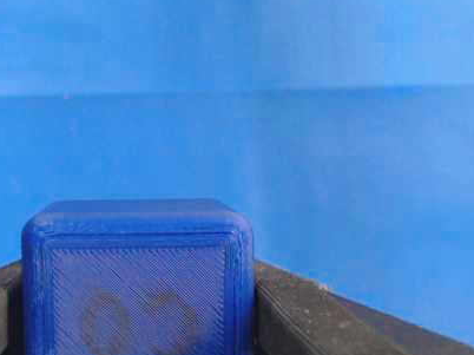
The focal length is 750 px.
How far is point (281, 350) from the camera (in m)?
0.122
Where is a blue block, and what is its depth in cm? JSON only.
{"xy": [136, 314], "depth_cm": 12.8}
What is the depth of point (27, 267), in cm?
12.8
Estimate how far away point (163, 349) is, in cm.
12.8
